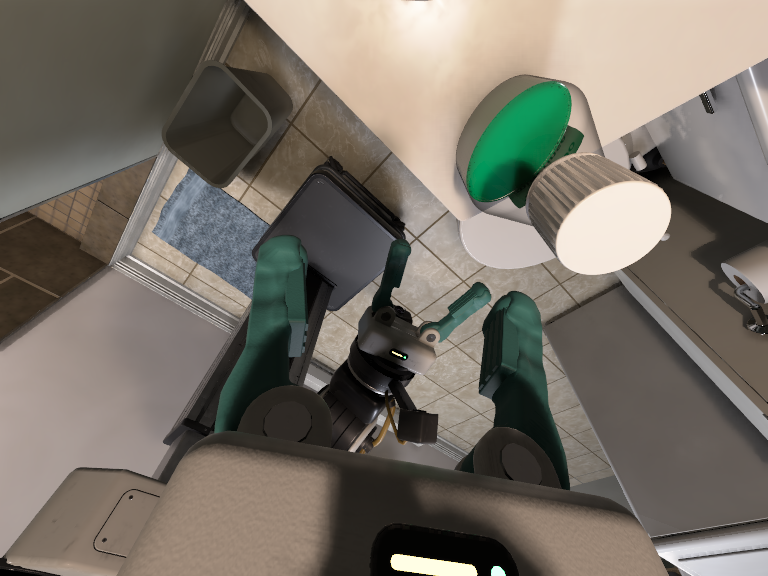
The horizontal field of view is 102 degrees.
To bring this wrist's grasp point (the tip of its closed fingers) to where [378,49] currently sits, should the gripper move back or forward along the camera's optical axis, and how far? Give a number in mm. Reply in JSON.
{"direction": "forward", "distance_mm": 160}

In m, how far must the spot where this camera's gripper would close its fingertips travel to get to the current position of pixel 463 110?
0.27

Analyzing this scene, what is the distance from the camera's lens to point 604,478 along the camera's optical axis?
8.470ft

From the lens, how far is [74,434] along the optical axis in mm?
1023

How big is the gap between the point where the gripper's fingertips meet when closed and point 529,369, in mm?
54

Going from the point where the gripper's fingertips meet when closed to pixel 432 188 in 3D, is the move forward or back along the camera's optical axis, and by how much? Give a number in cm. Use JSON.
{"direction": "forward", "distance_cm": 23.4}

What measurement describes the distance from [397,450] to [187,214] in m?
1.76

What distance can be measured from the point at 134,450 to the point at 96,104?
3.601 ft

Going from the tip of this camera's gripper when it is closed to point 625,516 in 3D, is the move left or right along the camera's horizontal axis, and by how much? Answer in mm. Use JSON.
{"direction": "right", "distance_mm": 31}

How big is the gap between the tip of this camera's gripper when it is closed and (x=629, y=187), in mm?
100

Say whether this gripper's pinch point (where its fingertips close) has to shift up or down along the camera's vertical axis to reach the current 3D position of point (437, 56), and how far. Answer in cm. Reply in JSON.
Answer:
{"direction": "up", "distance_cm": 21.0}

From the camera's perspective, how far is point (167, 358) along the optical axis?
134.8 cm

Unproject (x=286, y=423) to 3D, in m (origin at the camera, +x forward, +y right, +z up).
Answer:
(0.061, -0.019, -0.027)

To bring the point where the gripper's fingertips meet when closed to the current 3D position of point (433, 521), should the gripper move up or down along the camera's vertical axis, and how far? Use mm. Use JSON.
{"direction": "down", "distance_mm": 32}

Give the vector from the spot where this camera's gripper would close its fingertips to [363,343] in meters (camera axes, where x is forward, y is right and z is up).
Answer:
(0.153, -0.025, -0.050)

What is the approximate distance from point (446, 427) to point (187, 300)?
6.068 feet

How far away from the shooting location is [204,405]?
0.65 m

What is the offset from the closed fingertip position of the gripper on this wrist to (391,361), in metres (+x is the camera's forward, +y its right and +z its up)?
(0.163, 0.000, -0.069)

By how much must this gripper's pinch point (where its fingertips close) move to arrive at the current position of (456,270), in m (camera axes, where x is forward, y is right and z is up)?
(1.302, 0.326, 0.079)

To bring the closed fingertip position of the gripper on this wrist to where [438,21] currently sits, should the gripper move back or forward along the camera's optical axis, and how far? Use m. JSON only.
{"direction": "forward", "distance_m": 0.146}
